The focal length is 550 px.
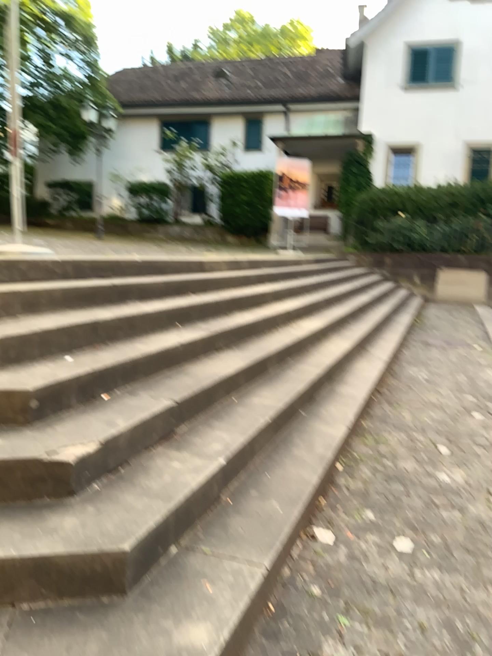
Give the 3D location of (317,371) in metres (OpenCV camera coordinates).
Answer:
(0.58, 0.40, 4.38)

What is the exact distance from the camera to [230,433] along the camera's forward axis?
2.86 meters

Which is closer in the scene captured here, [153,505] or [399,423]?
[153,505]

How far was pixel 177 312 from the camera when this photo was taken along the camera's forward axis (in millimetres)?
4086

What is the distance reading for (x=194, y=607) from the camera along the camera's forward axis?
1.66m

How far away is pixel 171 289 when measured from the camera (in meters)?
4.61

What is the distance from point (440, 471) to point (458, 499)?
41cm

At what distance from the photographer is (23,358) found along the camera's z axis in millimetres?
2574

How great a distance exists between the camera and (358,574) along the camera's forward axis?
2.16 m

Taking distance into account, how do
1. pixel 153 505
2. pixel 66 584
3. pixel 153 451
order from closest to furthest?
pixel 66 584
pixel 153 505
pixel 153 451

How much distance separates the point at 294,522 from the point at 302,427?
99 cm

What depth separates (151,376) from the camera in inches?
116

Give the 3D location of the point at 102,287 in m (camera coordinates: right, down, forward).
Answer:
(-1.00, -0.24, 3.84)

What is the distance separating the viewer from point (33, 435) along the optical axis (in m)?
2.08

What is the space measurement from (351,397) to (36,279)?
2.40 m

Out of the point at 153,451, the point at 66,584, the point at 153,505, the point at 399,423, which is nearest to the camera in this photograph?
the point at 66,584

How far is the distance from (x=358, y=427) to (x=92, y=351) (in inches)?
77.1

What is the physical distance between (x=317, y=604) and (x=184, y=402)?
4.07ft

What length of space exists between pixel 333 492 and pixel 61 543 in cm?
140

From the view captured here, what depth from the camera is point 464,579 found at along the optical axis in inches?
86.3

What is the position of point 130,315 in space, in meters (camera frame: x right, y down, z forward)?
(-0.75, -0.04, 3.60)
